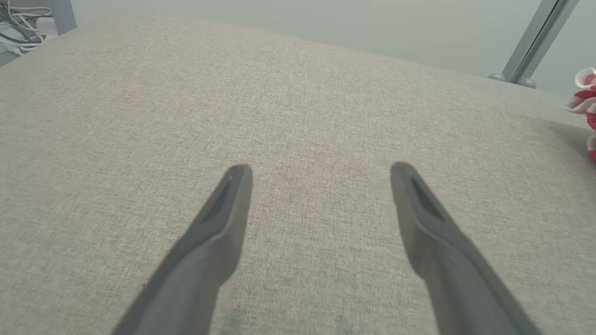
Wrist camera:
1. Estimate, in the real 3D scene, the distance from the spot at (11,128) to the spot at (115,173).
~89 mm
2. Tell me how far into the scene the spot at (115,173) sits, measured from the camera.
~204 mm
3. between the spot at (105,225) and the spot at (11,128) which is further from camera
the spot at (11,128)
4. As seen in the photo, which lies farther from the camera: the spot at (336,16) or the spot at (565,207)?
the spot at (336,16)
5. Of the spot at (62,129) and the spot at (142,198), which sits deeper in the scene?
the spot at (62,129)
